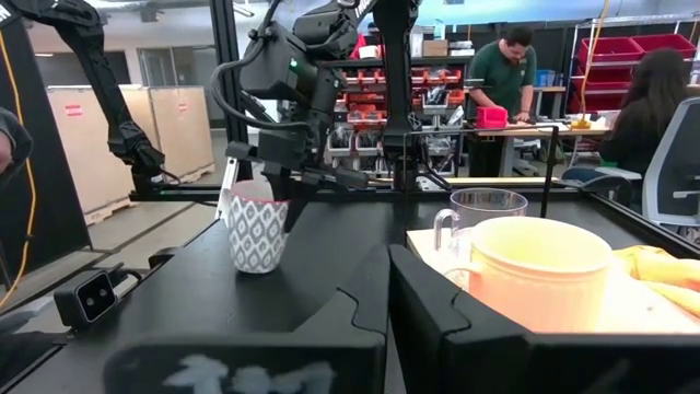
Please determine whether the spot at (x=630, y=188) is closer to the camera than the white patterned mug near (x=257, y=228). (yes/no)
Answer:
no
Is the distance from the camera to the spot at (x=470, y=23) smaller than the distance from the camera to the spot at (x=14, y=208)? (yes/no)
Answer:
no
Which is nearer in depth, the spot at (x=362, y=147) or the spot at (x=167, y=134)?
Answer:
the spot at (x=362, y=147)
